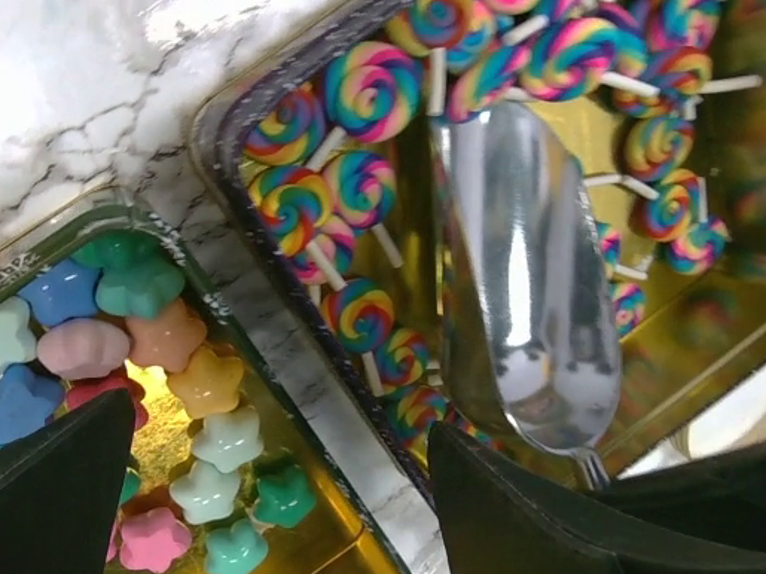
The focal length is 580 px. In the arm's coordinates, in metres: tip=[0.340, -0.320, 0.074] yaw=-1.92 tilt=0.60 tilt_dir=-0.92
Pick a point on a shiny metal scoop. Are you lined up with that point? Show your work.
Shiny metal scoop: pixel (530, 363)
Going straight down, the gripper lands at: (237, 382)
Gap right in the image ~ 0.072 m
Gap up in the image ~ 0.013 m
Image right, in the arm's axes = (cos(yaw), sin(yaw)) = (cos(-1.92), sin(-1.92)) = (-0.342, -0.940)
Image up, in the arm's axes = (-sin(yaw), cos(yaw)) = (0.940, -0.342)
Move = gap right * image right + gap up * image up = 0.072 * (-0.342, -0.940) + 0.013 * (0.940, -0.342) = (-0.012, -0.072) m
Target = tip + move = (0.340, -0.320) + (-0.012, -0.072) = (0.328, -0.392) m
Length of the move = sqrt((-0.012)**2 + (-0.072)**2) = 0.073 m
Lined up (within 0.02 m)? 0.073 >= 0.02, so no
